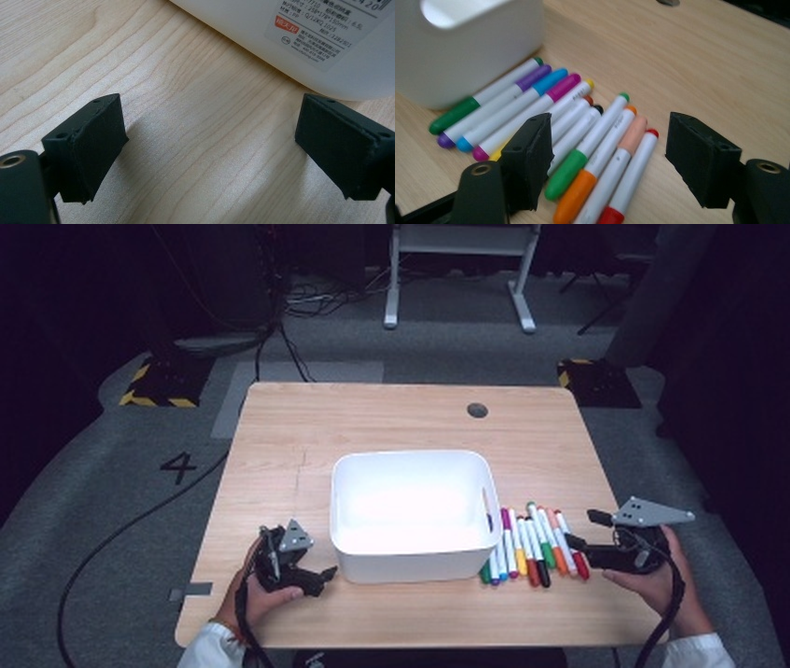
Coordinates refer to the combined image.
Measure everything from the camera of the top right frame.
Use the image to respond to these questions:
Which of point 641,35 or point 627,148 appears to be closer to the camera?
point 627,148

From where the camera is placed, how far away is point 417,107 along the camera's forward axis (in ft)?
0.67

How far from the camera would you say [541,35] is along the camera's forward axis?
24.4 centimetres

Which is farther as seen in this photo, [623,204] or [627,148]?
[627,148]

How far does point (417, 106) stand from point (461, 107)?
0.06 metres

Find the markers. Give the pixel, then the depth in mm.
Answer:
[581,126], 198 mm

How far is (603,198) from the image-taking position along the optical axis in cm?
16.5

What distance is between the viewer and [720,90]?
0.26m

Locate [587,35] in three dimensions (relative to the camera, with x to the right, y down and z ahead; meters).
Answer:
(-0.006, -0.114, 0.296)

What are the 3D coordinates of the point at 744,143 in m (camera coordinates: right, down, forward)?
(0.170, 0.034, 0.223)

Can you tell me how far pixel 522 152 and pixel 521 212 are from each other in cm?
12.6

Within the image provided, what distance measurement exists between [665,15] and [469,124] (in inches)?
13.38

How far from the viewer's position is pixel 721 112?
0.799ft

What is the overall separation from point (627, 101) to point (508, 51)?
5.46 inches

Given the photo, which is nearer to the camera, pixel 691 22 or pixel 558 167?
pixel 558 167

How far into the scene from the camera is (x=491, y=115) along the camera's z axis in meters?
0.20

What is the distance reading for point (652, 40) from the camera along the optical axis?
0.30m

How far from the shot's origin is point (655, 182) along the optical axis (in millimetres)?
191
